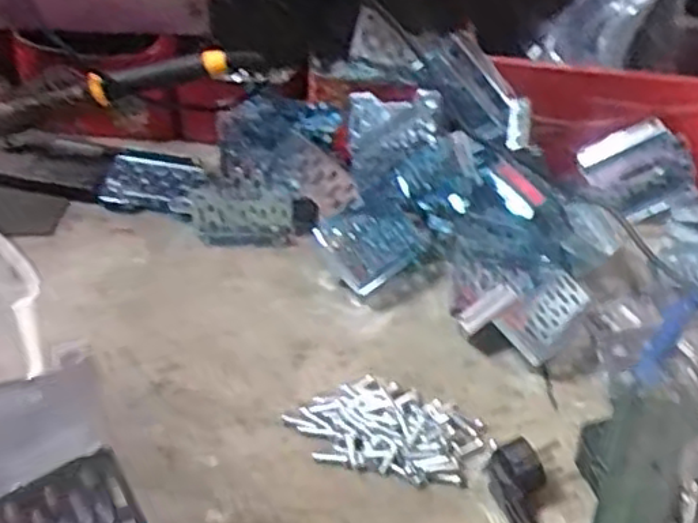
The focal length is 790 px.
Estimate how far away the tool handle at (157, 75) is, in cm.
58.0
